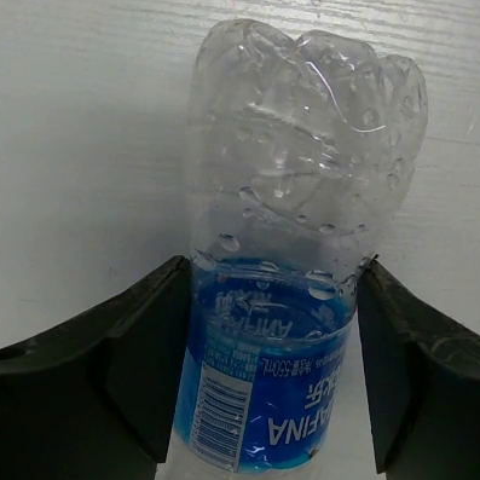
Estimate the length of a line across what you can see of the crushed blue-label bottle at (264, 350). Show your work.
Actual span ≈ 5.9 cm
Edge pixels: (250, 472), (275, 266)
Apparent span = sqrt((275 - 250)^2 + (472 - 266)^2) = 208 px
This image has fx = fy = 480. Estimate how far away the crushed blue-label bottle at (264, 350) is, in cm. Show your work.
Depth = focal length * actual span / apparent span = 480 * 5.9 / 208 = 13.6 cm
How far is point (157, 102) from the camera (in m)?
0.17
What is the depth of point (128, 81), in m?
0.16
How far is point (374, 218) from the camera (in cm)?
17.1
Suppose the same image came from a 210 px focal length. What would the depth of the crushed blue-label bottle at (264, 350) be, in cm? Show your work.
Depth = focal length * actual span / apparent span = 210 * 5.9 / 208 = 6.0 cm
